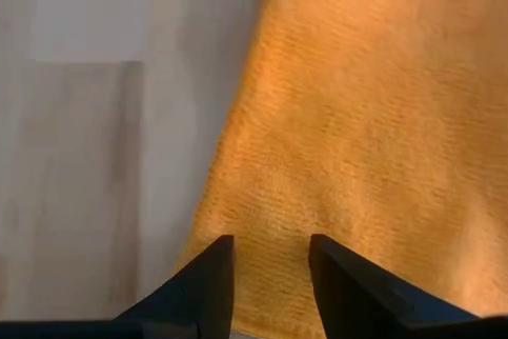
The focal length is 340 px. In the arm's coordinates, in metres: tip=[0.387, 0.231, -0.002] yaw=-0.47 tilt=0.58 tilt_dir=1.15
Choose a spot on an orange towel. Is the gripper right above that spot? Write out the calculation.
Orange towel: at (398, 143)
Spot straight below the gripper: (276, 249)
Offset right in the picture ≈ 0.043 m
Offset up in the picture ≈ 0.036 m
Picture right, in the arm's axes = (cos(yaw), sin(yaw)) = (cos(-0.47), sin(-0.47)) = (0.892, -0.453)
Picture up, in the arm's axes = (-sin(yaw), cos(yaw)) = (0.453, 0.892)
Move = offset right × picture right + offset up × picture up = 0.043 × (0.892, -0.453) + 0.036 × (0.453, 0.892) = (0.055, 0.013) m
New position = tip + move = (0.387, 0.231) + (0.055, 0.013) = (0.442, 0.244) m
Length of the move = √(0.055² + 0.013²) = 0.057 m
Lined up (within 0.02 m)? 0.057 ≥ 0.02, so no
